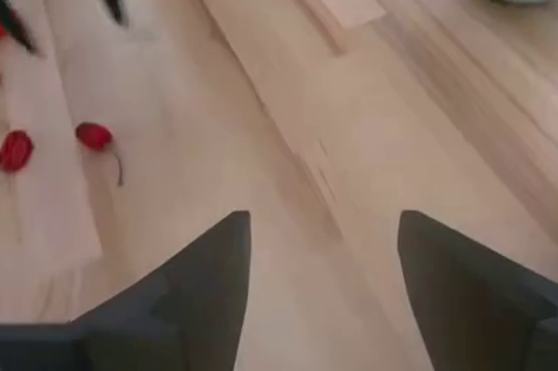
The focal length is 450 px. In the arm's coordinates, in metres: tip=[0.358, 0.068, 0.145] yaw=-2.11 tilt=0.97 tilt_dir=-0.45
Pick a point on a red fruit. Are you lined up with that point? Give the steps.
Red fruit: pixel (93, 133)
Spot straight below the gripper: (346, 350)
Error right in the image ≈ -0.169 m
Error up in the image ≈ 0.142 m
Image right, in the arm's axes = (cos(yaw), sin(yaw)) = (cos(-2.11), sin(-2.11)) = (-0.513, -0.858)
Image up, in the arm's axes = (-sin(yaw), cos(yaw)) = (0.858, -0.513)
Move = error right × image right + error up × image up = -0.169 × (-0.513, -0.858) + 0.142 × (0.858, -0.513) = (0.209, 0.072) m
Target = tip + move = (0.358, 0.068) + (0.209, 0.072) = (0.567, 0.140) m
Length of the move = √(0.209² + 0.072²) = 0.221 m
Lined up (within 0.02 m)? 0.221 ≥ 0.02, so no
